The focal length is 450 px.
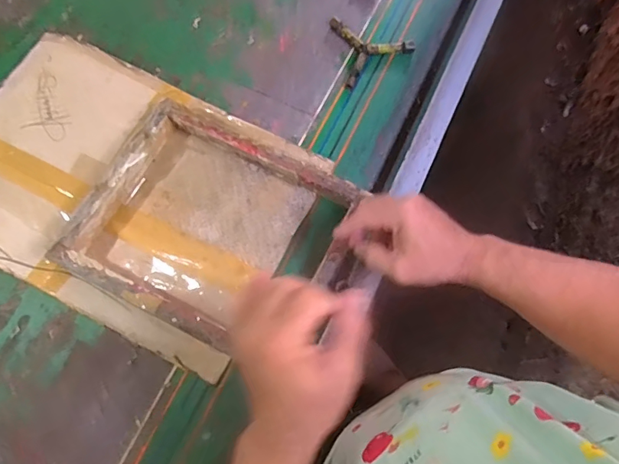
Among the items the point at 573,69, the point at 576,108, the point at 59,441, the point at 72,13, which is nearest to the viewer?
the point at 59,441

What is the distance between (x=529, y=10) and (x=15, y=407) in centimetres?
212.3

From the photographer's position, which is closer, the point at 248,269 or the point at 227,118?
the point at 248,269

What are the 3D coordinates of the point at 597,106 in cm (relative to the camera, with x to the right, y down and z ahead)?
(97.9, -42.7, 153.0)

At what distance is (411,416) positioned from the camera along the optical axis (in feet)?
1.229

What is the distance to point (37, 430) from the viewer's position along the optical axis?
53.7 cm

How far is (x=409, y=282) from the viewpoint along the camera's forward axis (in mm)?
462

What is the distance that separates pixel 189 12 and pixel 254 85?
201 millimetres

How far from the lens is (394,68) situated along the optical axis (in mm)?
717

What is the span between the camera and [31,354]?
22.46 inches

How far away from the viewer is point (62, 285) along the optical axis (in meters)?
0.597

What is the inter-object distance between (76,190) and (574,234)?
1.258m

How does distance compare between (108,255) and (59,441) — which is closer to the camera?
(59,441)

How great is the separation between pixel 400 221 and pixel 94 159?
1.515ft

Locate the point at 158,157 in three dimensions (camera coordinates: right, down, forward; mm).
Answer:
(-222, -110, 662)

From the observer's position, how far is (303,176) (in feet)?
1.995

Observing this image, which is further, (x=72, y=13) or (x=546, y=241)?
(x=546, y=241)

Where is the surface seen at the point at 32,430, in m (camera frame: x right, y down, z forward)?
(-0.331, 0.237, 0.538)

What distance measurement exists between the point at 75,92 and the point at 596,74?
1.789 metres

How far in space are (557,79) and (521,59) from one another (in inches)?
7.24

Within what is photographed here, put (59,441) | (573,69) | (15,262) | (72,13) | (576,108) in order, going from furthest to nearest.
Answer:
(573,69) → (576,108) → (72,13) → (15,262) → (59,441)

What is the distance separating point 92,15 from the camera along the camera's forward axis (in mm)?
780

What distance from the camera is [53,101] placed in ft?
2.223
